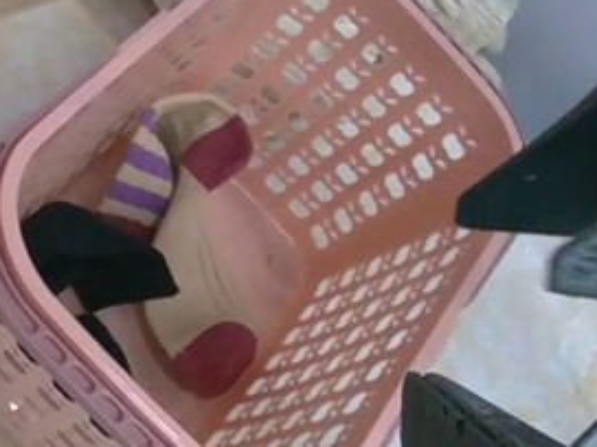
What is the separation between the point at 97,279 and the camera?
508 mm

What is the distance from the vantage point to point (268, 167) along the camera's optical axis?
0.61 metres

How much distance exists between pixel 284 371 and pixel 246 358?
0.106 feet

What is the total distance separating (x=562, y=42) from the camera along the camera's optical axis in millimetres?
866

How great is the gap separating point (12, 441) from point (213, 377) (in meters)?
0.12

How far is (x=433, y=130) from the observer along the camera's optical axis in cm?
55.1

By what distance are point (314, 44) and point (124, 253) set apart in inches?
6.58

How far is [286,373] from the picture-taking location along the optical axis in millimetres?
540

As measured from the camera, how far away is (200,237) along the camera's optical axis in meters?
0.58

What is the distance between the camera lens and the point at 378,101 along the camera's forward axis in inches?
21.93

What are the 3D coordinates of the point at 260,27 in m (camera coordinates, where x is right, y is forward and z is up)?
(-0.024, 0.549, 0.111)

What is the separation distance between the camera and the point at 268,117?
59.3 centimetres

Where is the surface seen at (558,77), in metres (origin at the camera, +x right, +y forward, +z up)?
(0.218, 0.878, 0.124)

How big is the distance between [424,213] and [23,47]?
0.872ft

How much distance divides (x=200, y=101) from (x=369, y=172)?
0.11 metres

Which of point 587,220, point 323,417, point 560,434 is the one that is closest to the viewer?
point 587,220

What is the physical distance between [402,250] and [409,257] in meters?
0.01

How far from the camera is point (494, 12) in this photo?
79.0cm

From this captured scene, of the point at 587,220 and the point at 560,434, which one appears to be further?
the point at 560,434

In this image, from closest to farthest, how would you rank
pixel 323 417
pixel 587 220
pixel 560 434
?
1. pixel 587 220
2. pixel 323 417
3. pixel 560 434

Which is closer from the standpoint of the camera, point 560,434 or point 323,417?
point 323,417

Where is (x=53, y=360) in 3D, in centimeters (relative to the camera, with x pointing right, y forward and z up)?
(-8.8, 33.0, -4.9)
